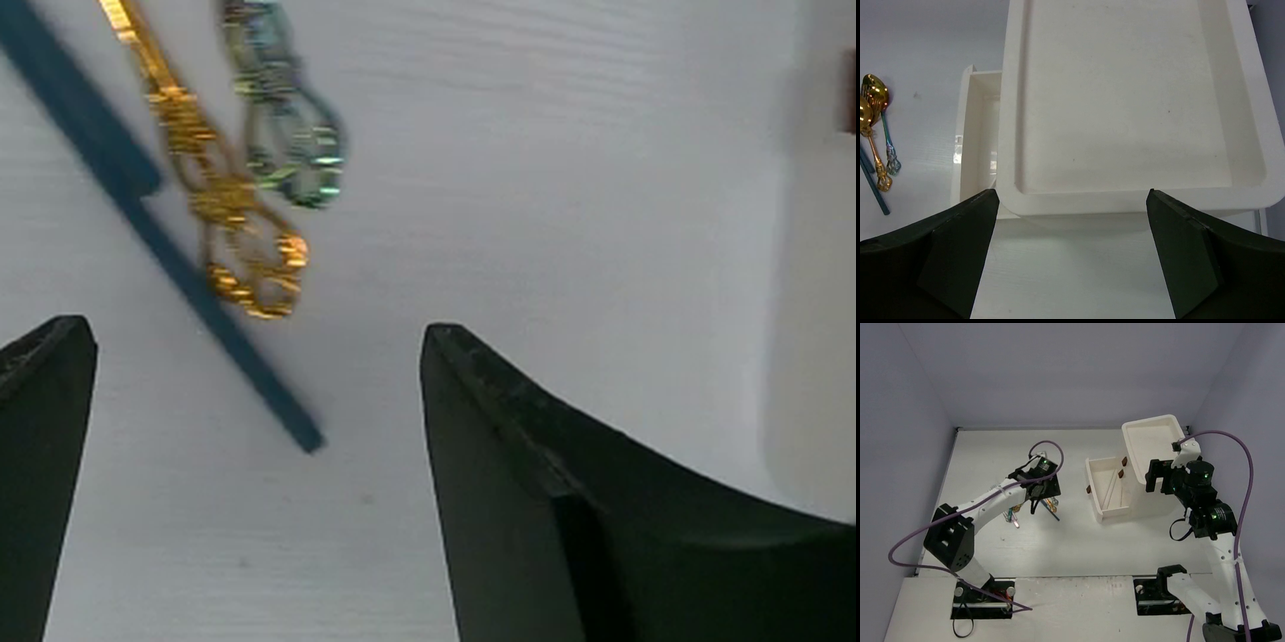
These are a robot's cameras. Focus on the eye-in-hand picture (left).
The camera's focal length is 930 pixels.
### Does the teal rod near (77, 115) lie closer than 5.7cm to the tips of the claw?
nope

